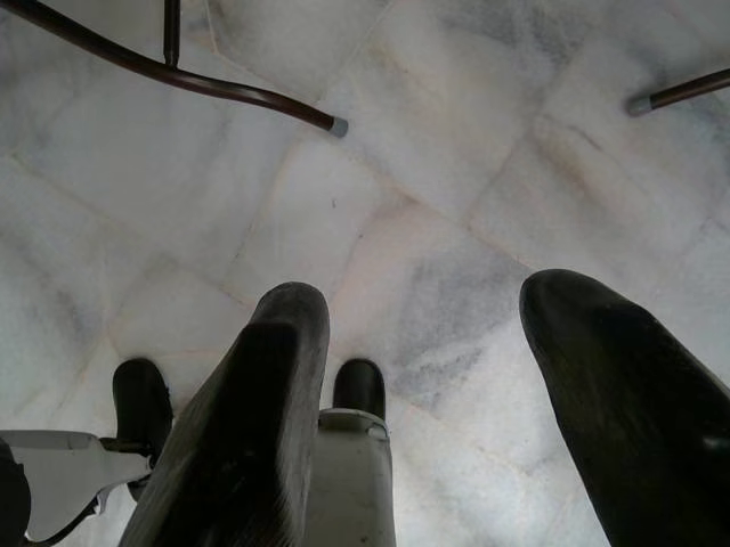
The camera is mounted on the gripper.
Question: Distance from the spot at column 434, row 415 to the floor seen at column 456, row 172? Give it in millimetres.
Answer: approximately 348mm

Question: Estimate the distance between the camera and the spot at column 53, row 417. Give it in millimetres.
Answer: approximately 658mm

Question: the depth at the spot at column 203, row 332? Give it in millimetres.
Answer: approximately 659mm

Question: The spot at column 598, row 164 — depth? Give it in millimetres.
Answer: approximately 664mm

